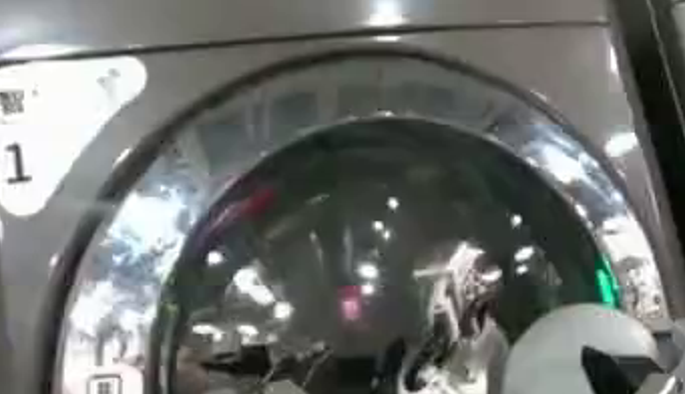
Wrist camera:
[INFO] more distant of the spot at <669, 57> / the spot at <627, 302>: the spot at <669, 57>
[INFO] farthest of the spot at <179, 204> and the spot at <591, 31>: the spot at <591, 31>
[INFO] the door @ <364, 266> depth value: 0.62 m
